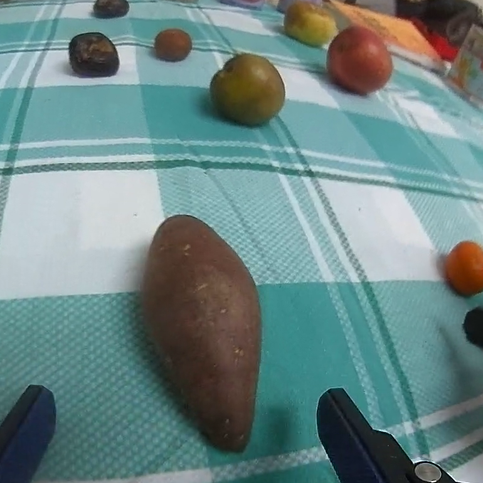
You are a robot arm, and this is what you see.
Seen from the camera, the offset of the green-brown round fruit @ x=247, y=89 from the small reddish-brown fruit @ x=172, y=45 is 4.9 cm to the right, 7.7 cm down and 6.0 cm back.
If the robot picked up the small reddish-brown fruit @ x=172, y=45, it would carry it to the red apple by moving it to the right in the frame.
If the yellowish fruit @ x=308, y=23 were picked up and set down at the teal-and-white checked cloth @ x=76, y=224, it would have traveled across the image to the left.
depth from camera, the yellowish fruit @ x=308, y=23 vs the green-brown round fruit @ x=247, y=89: farther
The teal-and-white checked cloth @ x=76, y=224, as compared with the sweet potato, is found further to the left in the image.
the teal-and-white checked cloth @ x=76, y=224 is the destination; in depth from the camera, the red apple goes closer
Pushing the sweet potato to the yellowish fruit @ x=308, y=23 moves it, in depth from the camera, farther
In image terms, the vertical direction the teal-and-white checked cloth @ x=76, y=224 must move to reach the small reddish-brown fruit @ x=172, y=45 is up.
